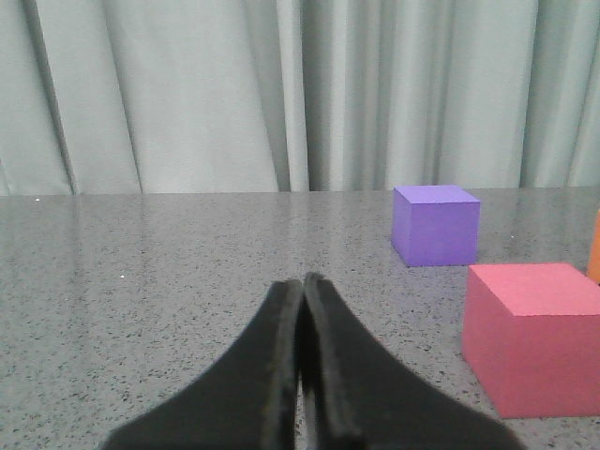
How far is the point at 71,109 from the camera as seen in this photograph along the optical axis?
2.044ft

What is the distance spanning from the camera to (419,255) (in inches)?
16.12

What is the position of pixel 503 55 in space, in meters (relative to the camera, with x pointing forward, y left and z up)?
(0.625, -0.274, 0.200)

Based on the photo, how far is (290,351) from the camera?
87mm

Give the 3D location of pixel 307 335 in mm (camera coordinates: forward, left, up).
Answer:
(106, -1, -30)

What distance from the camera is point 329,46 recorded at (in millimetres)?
633

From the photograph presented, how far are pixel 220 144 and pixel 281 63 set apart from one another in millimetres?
141

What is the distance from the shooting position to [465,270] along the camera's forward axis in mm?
403

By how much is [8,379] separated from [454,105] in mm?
611

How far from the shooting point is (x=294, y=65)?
612 millimetres

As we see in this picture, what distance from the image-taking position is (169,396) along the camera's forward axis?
253 mm

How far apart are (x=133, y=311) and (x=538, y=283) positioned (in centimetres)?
27.1

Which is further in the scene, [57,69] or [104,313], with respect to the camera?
[57,69]

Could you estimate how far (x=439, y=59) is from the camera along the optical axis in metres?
0.648

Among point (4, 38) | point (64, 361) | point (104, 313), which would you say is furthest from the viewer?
point (4, 38)

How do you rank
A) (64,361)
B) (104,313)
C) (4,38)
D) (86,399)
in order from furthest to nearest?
(4,38) > (104,313) > (64,361) > (86,399)

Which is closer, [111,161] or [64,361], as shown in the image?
[64,361]

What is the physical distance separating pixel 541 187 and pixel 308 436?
0.680m

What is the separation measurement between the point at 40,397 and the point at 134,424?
24.3cm

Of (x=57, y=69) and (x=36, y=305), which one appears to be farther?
(x=57, y=69)

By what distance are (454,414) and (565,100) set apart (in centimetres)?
69.6

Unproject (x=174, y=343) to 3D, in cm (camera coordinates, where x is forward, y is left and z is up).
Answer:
(30.2, 8.2, -9.1)

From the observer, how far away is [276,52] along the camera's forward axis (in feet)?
2.070
